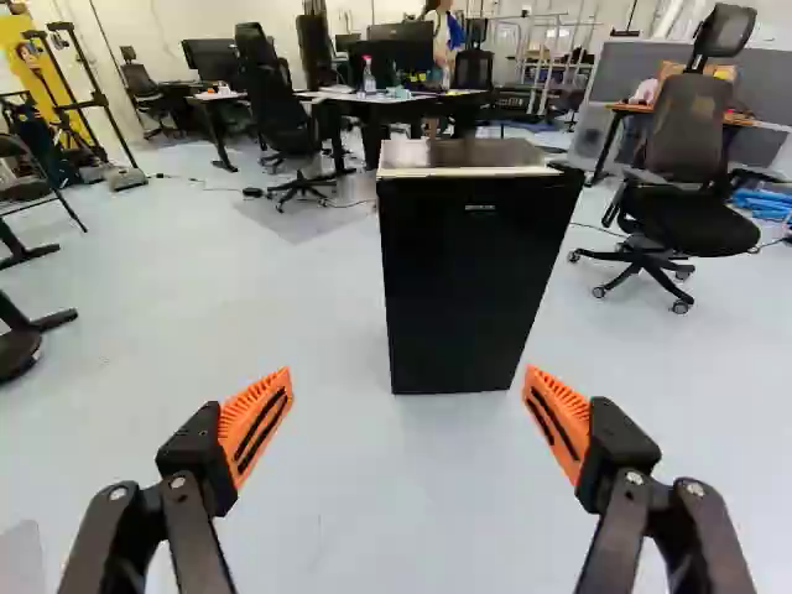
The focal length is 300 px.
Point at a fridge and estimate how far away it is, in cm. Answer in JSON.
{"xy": [478, 272], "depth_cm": 78.3}
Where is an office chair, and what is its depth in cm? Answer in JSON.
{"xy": [692, 136], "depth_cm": 126.9}
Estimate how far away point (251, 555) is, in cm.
74.2
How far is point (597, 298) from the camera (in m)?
1.56
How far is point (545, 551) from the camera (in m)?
0.76
